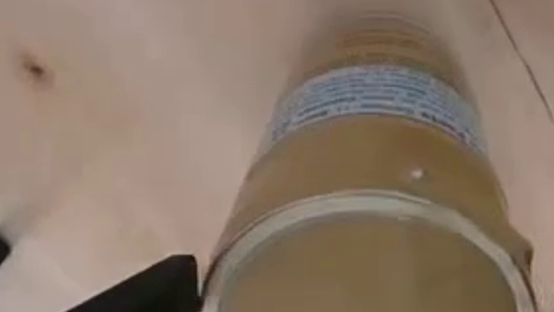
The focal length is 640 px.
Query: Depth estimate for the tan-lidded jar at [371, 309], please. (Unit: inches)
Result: 4.3in
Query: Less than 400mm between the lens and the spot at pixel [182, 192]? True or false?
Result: True
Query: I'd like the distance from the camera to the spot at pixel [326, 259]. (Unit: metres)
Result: 0.108m
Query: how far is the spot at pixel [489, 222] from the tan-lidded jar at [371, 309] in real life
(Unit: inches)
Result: 1.0in
